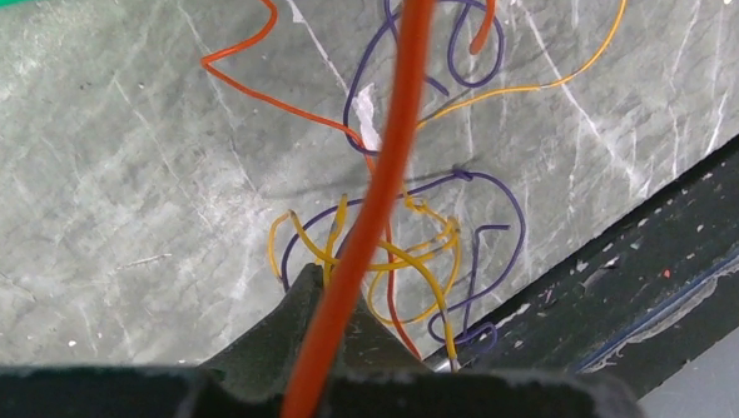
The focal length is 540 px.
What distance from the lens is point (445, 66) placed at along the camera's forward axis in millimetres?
219

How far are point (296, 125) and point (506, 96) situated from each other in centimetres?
9.1

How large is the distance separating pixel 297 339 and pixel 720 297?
316mm

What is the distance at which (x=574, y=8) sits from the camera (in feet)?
0.743

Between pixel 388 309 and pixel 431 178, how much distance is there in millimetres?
66

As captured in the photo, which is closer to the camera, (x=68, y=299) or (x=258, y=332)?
(x=258, y=332)

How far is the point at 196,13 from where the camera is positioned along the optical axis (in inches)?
7.25

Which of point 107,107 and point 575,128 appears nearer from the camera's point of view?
point 107,107

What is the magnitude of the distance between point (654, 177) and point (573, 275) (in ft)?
0.209

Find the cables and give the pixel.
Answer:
[386, 178]

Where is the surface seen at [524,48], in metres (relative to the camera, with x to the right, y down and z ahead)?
(0.064, -0.067, 0.227)

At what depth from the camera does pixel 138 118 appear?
19.1 centimetres

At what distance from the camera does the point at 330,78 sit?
20.7 cm

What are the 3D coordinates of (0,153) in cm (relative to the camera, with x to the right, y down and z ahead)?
(-12.7, -1.9, 18.1)

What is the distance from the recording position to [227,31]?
19.0 centimetres

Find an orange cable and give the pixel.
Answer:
(405, 134)

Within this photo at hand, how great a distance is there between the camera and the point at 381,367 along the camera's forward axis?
0.080 metres

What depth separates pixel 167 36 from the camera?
0.184 meters
